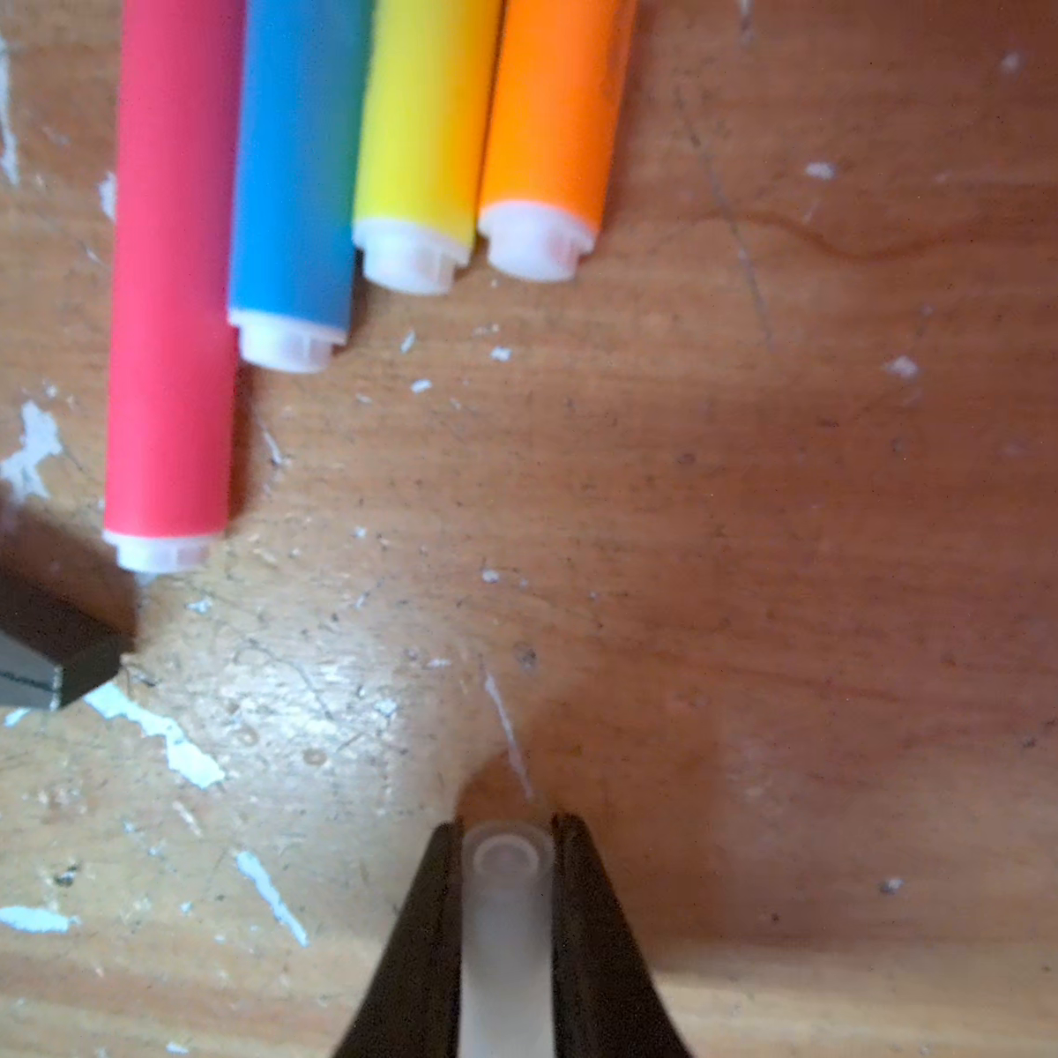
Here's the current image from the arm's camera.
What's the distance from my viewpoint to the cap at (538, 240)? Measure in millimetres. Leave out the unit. 73
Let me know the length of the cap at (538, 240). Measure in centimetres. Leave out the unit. 1.4
